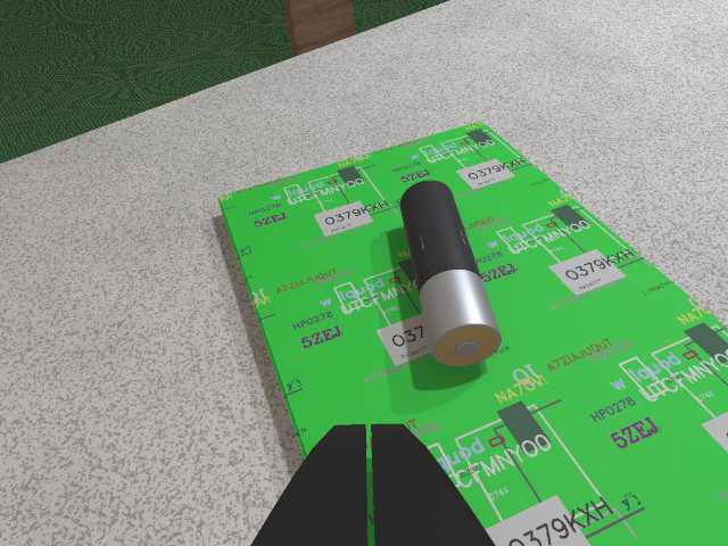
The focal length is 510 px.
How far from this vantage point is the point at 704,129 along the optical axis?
0.842 ft

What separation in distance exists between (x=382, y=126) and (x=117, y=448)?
7.96 inches

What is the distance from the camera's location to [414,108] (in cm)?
29.2

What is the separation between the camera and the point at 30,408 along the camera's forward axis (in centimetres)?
17.0

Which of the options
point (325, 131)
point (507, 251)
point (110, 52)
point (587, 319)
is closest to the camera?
point (587, 319)

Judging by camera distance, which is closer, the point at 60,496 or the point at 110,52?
the point at 60,496

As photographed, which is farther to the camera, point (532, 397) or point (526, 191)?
point (526, 191)

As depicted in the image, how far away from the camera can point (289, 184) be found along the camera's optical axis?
0.232 m

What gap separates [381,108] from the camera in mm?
295

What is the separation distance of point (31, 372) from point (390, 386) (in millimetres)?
129

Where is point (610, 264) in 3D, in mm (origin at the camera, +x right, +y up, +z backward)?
(89, 3, -183)

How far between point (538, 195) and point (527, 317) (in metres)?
0.068

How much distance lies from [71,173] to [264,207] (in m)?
0.125

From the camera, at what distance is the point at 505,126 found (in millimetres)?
272

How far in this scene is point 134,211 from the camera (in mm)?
243

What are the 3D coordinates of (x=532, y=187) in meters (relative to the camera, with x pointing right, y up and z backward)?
(0.072, 0.037, -0.218)

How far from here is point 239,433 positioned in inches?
6.23

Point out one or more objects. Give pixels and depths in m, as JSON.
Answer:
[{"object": "book", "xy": [567, 372], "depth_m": 0.154}, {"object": "battery", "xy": [447, 278], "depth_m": 0.156}]
